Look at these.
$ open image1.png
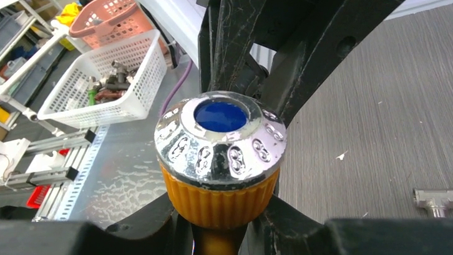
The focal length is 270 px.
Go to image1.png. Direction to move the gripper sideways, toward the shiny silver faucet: right.
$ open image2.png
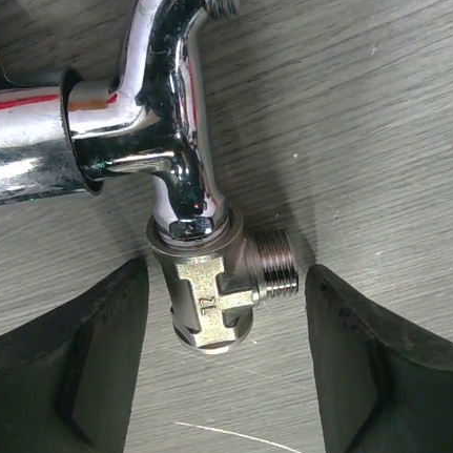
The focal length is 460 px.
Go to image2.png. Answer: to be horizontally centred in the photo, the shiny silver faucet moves right.
